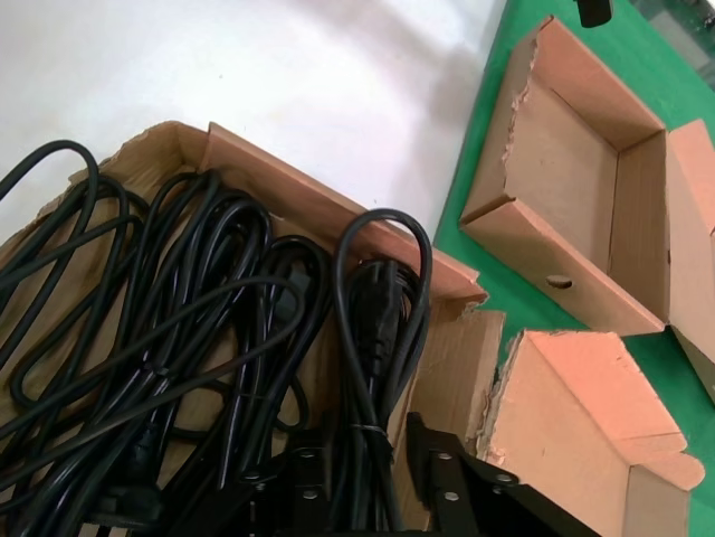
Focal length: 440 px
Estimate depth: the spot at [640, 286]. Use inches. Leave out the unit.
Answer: 15
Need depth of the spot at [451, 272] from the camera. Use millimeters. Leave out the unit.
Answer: 259
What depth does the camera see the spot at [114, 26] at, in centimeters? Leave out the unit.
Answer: 27
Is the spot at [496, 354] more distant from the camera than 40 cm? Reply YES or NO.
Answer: NO
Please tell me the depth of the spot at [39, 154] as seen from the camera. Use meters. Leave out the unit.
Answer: 0.18
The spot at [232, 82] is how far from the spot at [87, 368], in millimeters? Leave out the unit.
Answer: 206
